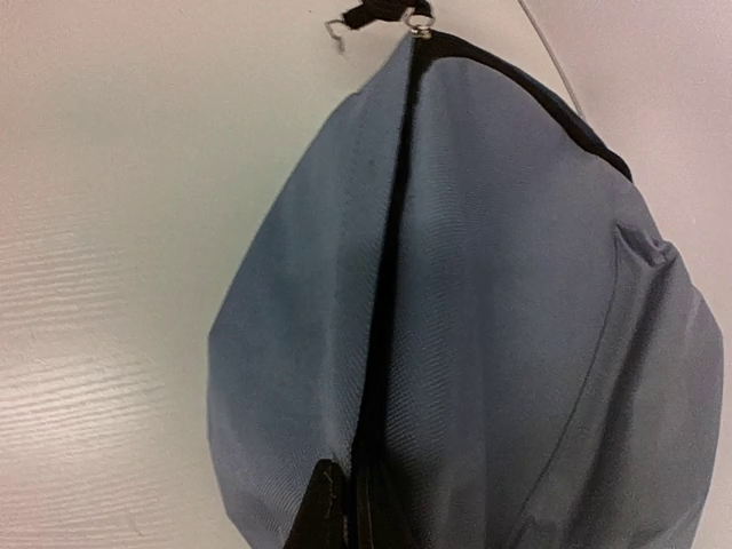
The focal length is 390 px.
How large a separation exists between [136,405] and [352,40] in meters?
0.337

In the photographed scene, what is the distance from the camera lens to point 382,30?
337 mm

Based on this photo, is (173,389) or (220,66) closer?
(173,389)

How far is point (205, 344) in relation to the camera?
215 millimetres

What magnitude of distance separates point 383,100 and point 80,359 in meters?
0.207

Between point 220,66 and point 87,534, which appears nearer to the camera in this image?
point 87,534

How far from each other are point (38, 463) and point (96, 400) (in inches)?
2.27

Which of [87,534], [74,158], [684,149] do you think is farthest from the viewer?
[684,149]

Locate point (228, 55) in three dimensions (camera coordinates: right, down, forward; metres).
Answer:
(-0.101, -0.171, 0.264)

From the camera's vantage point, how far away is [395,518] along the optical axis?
6.9cm

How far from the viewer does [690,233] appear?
0.379 m

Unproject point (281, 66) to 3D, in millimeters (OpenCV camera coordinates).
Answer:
(-60, -166, 280)

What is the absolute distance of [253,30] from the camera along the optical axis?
278 mm

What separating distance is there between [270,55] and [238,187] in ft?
0.407

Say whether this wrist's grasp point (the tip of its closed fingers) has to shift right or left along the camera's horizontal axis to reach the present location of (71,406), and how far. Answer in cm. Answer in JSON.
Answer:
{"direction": "left", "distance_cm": 16.4}

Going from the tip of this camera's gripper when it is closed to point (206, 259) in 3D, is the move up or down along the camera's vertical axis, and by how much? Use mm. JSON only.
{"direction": "up", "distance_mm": 61}

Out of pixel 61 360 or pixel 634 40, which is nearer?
pixel 61 360

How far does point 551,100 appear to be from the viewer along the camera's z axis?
0.673 feet

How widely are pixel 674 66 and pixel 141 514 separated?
69.9cm

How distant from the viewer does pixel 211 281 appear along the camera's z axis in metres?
0.225

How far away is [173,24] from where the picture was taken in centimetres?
25.0

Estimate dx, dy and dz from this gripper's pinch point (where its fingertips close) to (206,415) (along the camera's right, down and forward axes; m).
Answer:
(-0.089, 0.029, 0.111)

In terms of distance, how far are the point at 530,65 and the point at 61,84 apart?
1.687ft

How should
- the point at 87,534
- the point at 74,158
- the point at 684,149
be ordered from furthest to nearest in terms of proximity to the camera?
1. the point at 684,149
2. the point at 74,158
3. the point at 87,534

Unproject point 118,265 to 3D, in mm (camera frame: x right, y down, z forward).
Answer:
(-141, -6, 203)

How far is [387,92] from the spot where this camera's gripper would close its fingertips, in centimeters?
13.4

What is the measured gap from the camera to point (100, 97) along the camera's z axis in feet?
0.710
